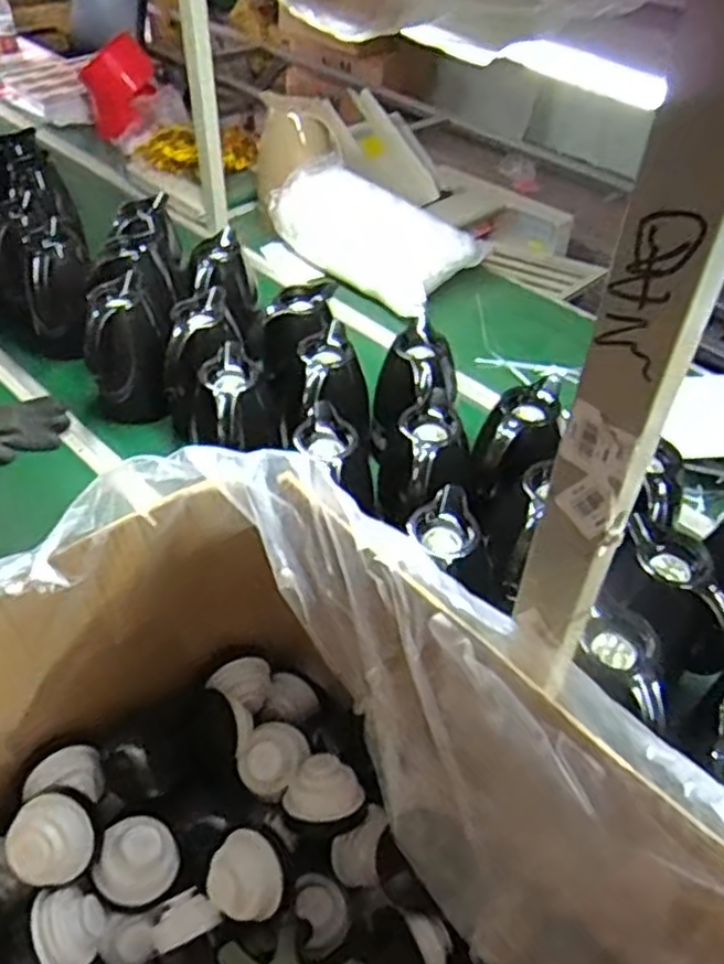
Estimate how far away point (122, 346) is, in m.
1.12
